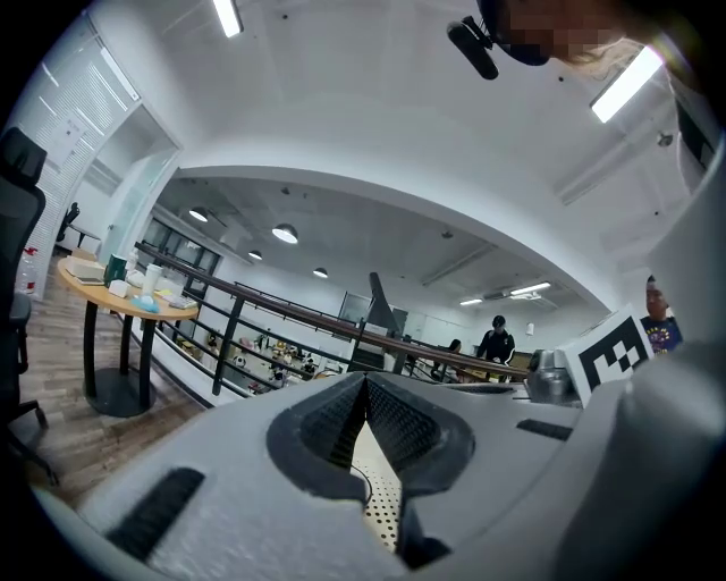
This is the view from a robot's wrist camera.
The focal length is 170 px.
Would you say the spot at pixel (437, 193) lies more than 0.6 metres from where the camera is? Yes.
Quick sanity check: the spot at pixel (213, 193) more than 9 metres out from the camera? No.
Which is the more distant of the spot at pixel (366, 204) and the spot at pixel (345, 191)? spot at pixel (366, 204)
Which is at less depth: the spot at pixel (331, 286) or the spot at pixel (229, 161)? spot at pixel (229, 161)
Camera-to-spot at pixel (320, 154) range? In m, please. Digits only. 1.35
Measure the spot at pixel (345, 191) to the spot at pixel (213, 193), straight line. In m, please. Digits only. 5.05
